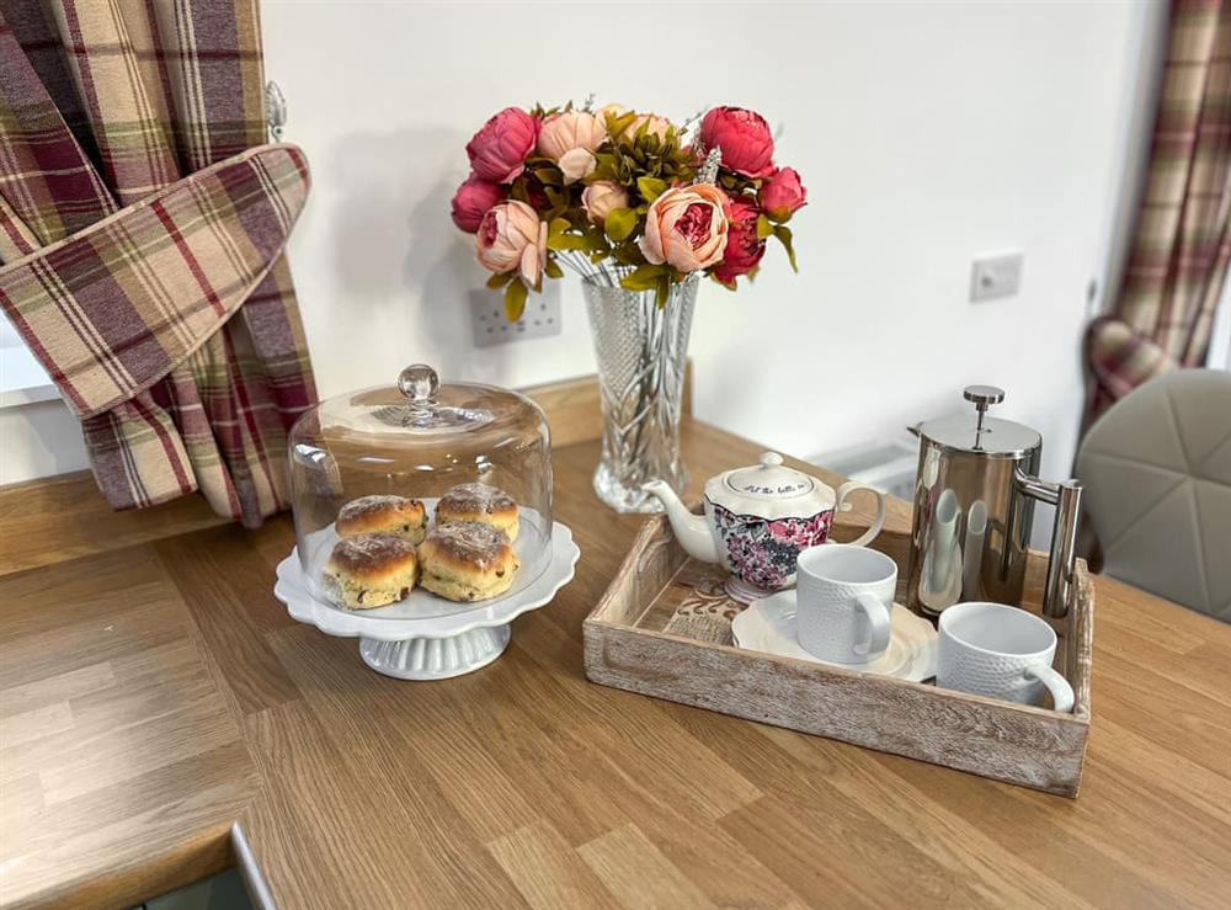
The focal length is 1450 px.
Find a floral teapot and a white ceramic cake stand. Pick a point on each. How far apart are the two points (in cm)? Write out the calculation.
Floral teapot: pixel (761, 521), depth: about 124.1 cm
White ceramic cake stand: pixel (431, 631), depth: about 113.8 cm
Gap in the image plane: about 28.1 cm
Depth gap = 124.1 - 113.8 = 10.3 cm
Distance = sqrt(gap in the image plane^2 + depth gap^2) = sqrt(28.1^2 + 10.3^2) = 29.9 cm
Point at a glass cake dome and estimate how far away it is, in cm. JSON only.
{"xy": [420, 467], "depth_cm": 127.9}
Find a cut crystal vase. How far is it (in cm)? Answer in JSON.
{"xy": [639, 389], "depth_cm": 149.0}
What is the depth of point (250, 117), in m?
1.34
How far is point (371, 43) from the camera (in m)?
1.47
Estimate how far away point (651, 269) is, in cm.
134.3
